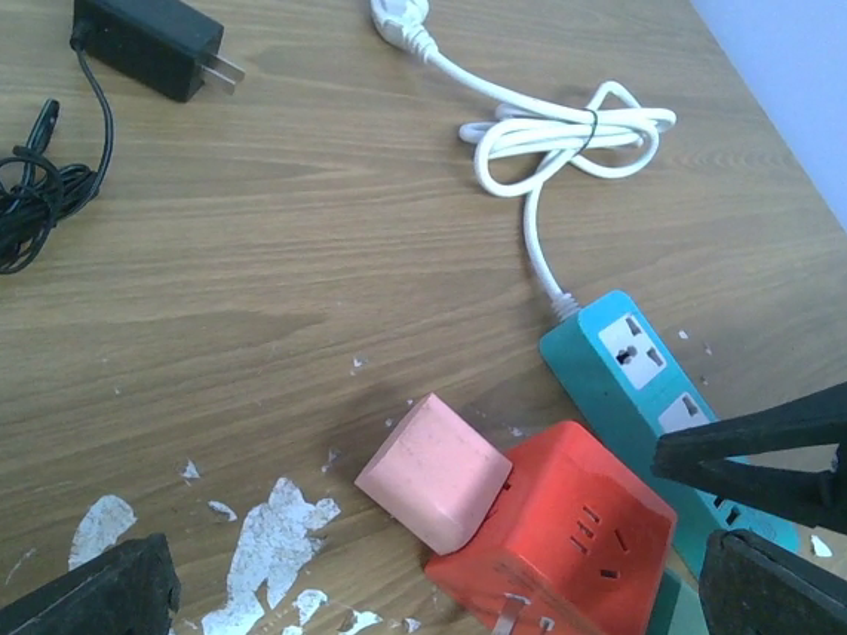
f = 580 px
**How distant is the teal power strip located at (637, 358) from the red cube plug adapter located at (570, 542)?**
5.2 inches

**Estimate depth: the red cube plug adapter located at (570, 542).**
7.4 inches

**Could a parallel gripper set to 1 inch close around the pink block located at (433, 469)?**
no

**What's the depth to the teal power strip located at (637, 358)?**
11.4 inches

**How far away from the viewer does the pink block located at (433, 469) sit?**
8.0 inches

